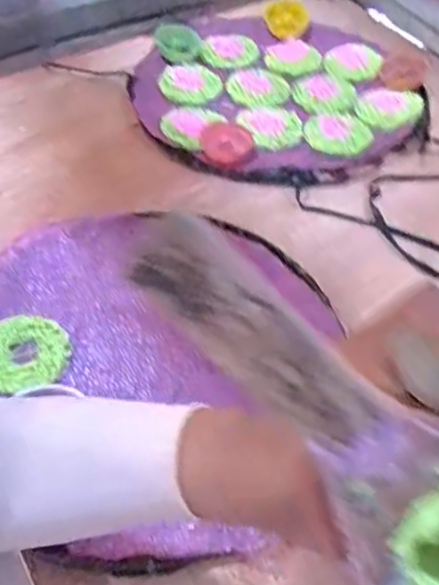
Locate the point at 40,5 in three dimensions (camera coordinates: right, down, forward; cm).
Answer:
(-33.1, -53.0, 119.1)

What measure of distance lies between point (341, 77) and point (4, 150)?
0.445 m

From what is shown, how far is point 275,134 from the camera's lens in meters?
0.777

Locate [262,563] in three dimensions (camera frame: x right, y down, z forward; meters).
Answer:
(0.031, 0.199, 0.483)

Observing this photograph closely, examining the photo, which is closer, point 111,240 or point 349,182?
point 111,240

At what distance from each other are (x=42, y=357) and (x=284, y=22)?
61.8cm

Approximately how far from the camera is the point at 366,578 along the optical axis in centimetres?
21.1

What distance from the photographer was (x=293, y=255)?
2.202 ft

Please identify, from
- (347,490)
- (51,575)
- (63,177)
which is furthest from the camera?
(63,177)

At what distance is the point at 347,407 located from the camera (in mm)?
190

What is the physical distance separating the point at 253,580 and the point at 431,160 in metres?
0.518

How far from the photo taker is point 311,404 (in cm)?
19.0

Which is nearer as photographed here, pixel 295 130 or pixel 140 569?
pixel 140 569

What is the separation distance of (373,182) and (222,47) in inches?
13.01

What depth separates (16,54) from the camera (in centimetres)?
117.0

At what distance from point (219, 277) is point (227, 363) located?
1.03 inches

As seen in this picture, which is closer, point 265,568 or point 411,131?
point 265,568

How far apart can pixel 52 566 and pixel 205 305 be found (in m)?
0.368

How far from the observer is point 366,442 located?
0.193 metres

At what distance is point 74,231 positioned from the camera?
67.7 cm

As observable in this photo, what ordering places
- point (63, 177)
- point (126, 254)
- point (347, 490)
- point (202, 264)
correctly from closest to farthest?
1. point (202, 264)
2. point (347, 490)
3. point (126, 254)
4. point (63, 177)

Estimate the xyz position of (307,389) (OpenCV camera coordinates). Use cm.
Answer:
(2.5, 2.8, 18.8)

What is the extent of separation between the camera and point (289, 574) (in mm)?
482
